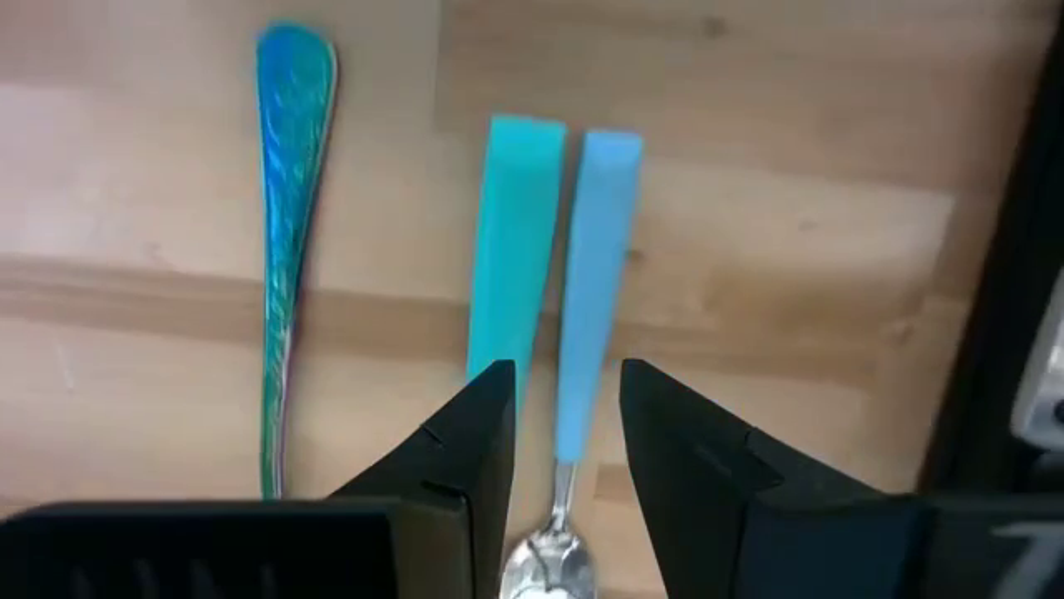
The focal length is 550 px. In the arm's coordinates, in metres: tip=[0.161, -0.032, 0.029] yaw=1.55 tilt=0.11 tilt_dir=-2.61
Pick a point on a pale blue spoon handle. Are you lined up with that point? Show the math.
Pale blue spoon handle: at (586, 285)
Going straight down, the gripper lands at: (579, 332)
Offset right in the image ≈ 0.002 m
Offset up in the image ≈ 0.013 m
Image right, in the arm's axes = (cos(yaw), sin(yaw)) = (cos(1.55), sin(1.55)) = (0.021, 1.000)
Image up, in the arm's axes = (-sin(yaw), cos(yaw)) = (-1.000, 0.021)
Move = offset right * image right + offset up * image up = 0.002 * (0.021, 1.000) + 0.013 * (-1.000, 0.021) = (-0.013, 0.002) m
Target = tip + move = (0.161, -0.032) + (-0.013, 0.002) = (0.148, -0.030) m
Distance to move = sqrt((-0.013)^2 + 0.002^2) = 0.013 m
Lined up (within 0.02 m)? 0.013 < 0.02, so yes
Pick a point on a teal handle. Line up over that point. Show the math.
Teal handle: at (519, 250)
Going straight down, the gripper lands at: (579, 332)
Offset right in the image ≈ -0.015 m
Offset up in the image ≈ 0.022 m
Image right, in the arm's axes = (cos(yaw), sin(yaw)) = (cos(1.55), sin(1.55)) = (0.021, 1.000)
Image up, in the arm's axes = (-sin(yaw), cos(yaw)) = (-1.000, 0.021)
Move = offset right * image right + offset up * image up = -0.015 * (0.021, 1.000) + 0.022 * (-1.000, 0.021) = (-0.022, -0.015) m
Target = tip + move = (0.161, -0.032) + (-0.022, -0.015) = (0.139, -0.047) m
Distance to move = sqrt((-0.022)^2 + (-0.015)^2) = 0.027 m
Already lined up (within 0.02 m)? 0.027 >= 0.02, so no
